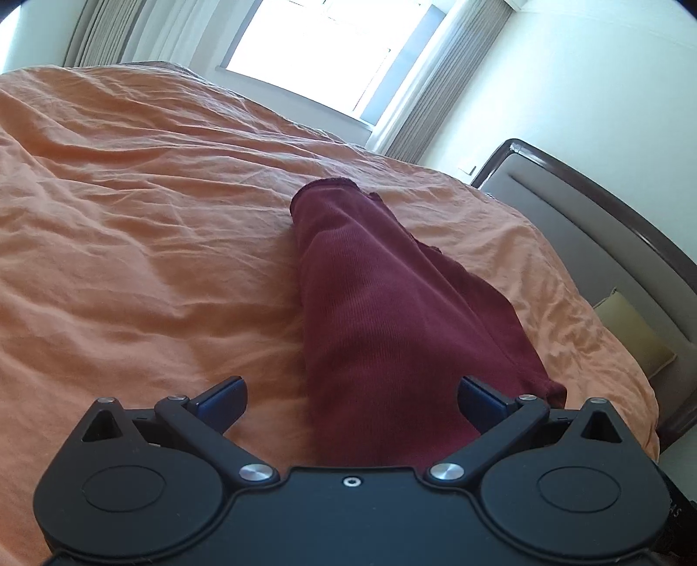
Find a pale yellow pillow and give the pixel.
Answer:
(632, 335)

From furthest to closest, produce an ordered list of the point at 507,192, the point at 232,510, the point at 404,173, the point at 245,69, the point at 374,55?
the point at 374,55 → the point at 245,69 → the point at 507,192 → the point at 404,173 → the point at 232,510

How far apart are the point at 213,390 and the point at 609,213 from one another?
1.673m

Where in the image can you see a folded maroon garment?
[392,331]

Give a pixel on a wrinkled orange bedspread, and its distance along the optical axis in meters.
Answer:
(131, 240), 0.191 meters

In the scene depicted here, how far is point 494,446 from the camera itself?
6.9cm

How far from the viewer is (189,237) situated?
0.729ft

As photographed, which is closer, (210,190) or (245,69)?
(210,190)

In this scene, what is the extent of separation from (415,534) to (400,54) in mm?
3686

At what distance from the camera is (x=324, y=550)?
0.040m

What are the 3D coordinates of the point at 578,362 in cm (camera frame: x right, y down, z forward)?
(39.4, 10.9, 46.8)

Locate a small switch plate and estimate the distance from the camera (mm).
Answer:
(467,166), 2247 mm

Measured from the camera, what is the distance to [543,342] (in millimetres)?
454

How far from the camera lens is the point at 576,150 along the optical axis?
4.622ft

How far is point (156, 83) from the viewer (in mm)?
383

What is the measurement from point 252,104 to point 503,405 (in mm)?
702

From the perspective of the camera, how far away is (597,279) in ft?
3.706

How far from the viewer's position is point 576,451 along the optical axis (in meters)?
0.057

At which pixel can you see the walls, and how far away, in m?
(588,87), 1.299 m

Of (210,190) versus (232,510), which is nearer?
(232,510)

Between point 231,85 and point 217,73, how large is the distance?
17.4 centimetres

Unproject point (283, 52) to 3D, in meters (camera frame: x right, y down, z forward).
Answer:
(-0.697, -2.425, 2.447)
